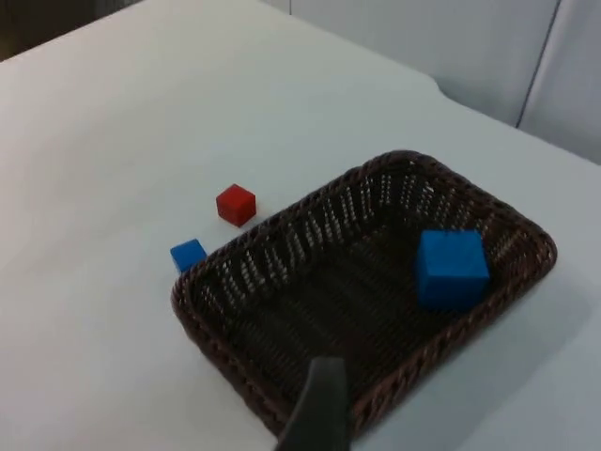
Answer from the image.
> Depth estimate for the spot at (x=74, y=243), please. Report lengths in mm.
583
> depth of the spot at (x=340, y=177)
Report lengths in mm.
544
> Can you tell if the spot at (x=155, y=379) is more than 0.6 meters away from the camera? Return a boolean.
False
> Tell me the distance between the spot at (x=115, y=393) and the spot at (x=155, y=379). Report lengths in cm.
3.2
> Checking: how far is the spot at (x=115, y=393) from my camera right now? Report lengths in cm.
47.2
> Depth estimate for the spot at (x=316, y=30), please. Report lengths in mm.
878
